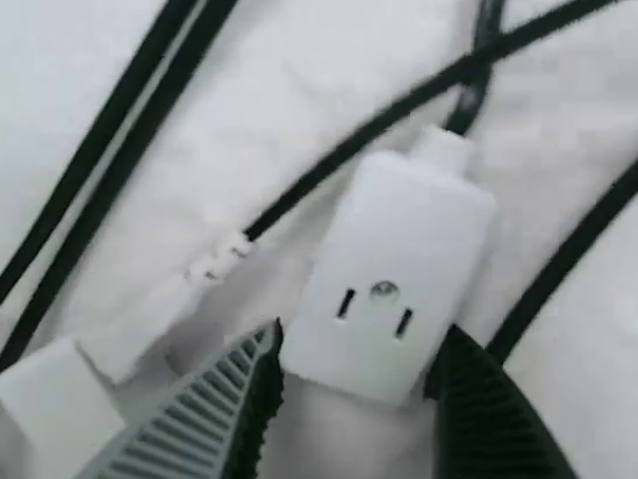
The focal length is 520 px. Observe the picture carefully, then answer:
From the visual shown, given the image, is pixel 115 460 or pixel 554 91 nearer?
pixel 115 460

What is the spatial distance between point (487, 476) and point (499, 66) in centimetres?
7.5

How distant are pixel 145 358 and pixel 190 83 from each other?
0.198ft

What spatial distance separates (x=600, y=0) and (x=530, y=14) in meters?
0.012

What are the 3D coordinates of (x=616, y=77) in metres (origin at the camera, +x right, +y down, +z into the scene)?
(0.058, -0.032, 0.104)

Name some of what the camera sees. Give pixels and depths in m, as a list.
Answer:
- white outlet socket (394, 264): 0.098 m

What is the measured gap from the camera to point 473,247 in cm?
9.6

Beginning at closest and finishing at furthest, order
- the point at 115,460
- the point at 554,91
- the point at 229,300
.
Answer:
the point at 115,460 → the point at 554,91 → the point at 229,300

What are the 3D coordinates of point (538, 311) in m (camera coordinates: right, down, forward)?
(0.048, 0.016, 0.116)

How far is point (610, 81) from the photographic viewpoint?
0.104m

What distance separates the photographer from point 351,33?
106 millimetres

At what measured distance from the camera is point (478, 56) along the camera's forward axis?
0.331ft

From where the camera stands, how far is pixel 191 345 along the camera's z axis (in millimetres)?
131

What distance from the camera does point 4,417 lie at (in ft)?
0.468

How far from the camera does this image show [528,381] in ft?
0.409

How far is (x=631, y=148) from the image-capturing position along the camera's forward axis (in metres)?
0.107

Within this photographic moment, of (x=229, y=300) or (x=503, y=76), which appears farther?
(x=229, y=300)

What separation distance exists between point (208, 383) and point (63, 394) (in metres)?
0.032
